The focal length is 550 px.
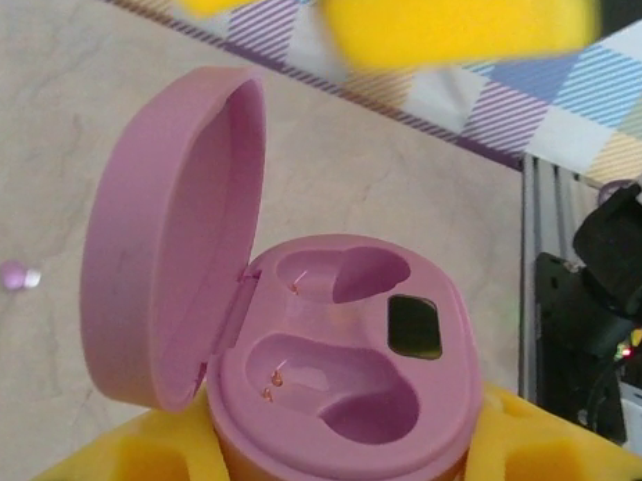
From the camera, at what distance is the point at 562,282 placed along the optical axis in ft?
1.733

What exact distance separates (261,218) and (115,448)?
428mm

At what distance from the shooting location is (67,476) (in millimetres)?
66

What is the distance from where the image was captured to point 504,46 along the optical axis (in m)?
0.078

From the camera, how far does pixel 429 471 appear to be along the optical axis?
6.5 cm

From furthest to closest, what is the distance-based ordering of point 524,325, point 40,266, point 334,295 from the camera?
point 524,325, point 40,266, point 334,295

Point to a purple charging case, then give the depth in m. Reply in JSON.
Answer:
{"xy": [351, 416], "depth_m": 0.079}

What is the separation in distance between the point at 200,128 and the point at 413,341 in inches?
1.75

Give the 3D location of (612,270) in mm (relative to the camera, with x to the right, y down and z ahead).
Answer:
(217, 23, 396)

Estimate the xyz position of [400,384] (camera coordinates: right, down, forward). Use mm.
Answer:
(11, 20, 77)

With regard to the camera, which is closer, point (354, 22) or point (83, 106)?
point (354, 22)

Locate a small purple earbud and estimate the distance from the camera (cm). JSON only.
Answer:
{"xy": [18, 276], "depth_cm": 37.3}

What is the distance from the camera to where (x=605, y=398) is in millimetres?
433

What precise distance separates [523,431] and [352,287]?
0.144 ft

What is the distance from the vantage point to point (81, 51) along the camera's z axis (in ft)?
2.005

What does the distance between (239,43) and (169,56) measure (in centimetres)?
13.1

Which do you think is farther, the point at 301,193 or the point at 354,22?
the point at 301,193

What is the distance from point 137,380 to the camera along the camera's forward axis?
0.206 feet

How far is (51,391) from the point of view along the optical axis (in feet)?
1.101
